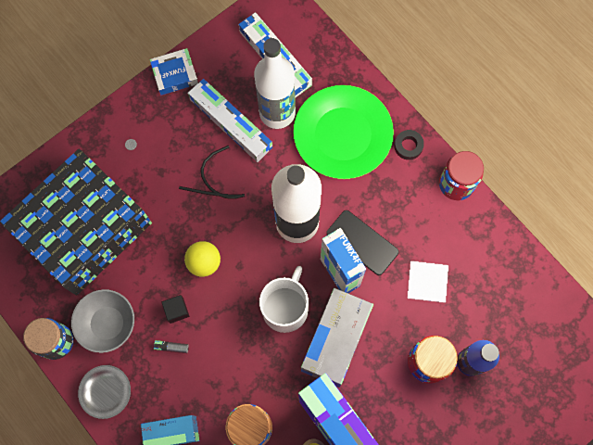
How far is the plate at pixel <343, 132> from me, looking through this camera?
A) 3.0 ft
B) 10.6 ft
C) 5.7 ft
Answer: C) 5.7 ft
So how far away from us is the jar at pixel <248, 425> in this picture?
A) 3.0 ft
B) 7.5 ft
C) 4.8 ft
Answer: C) 4.8 ft
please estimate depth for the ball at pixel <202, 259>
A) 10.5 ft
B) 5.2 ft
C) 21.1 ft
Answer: B) 5.2 ft
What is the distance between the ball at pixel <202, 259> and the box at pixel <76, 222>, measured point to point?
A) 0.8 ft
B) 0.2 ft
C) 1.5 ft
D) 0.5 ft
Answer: A) 0.8 ft
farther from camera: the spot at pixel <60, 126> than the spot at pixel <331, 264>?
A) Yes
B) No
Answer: A) Yes
